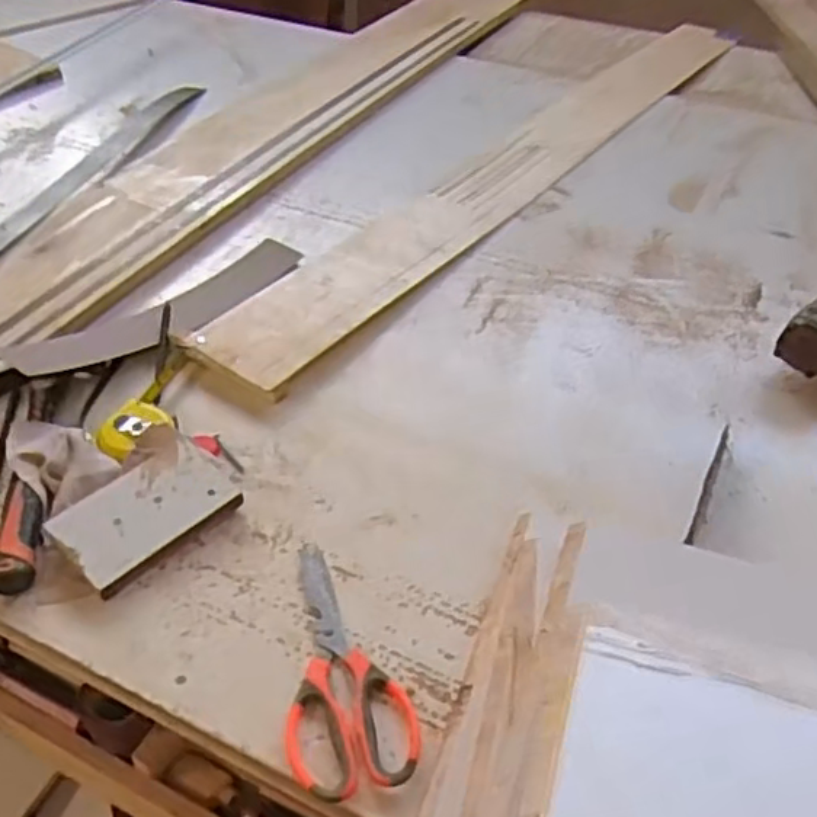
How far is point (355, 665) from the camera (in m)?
0.608
